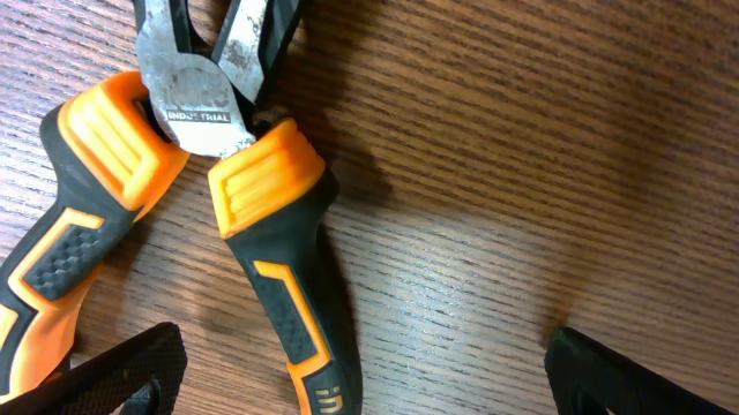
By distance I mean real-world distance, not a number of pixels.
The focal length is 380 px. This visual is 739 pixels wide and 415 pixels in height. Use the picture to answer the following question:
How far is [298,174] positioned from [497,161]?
0.04 meters

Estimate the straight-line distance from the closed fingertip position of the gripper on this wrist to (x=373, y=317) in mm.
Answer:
7

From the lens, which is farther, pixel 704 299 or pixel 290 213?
pixel 704 299

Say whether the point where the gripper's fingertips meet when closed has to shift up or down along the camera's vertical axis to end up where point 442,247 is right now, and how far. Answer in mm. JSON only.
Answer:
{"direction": "up", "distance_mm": 25}

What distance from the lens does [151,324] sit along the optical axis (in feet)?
0.34

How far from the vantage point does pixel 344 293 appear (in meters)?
0.09

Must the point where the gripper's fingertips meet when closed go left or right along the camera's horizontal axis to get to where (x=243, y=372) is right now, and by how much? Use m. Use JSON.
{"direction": "left", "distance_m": 0.036}

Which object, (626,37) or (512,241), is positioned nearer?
(626,37)

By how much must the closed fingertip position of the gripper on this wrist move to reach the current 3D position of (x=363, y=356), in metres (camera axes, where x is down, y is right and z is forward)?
(0.007, -0.001, 0.010)

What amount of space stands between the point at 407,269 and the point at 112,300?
7.9 cm

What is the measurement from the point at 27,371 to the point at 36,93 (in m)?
0.06

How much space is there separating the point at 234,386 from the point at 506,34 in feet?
0.39

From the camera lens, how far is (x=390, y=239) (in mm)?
86

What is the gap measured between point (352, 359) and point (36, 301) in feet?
0.22

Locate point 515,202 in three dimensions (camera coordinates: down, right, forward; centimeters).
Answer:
(-0.1, 3.2, 8.1)

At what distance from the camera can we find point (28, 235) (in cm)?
7.1

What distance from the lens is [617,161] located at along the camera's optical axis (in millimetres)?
75

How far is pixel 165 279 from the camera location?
3.75 inches

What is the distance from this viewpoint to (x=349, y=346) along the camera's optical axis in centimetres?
8.4

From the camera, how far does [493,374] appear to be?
106 millimetres

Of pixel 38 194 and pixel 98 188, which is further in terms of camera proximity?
pixel 38 194

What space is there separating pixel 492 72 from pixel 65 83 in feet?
0.27

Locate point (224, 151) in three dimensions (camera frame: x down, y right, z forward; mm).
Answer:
(-9, -24, 62)

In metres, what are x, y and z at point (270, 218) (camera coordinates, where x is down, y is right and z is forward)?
(0.002, -0.016, 0.063)

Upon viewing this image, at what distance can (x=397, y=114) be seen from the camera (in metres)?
0.07
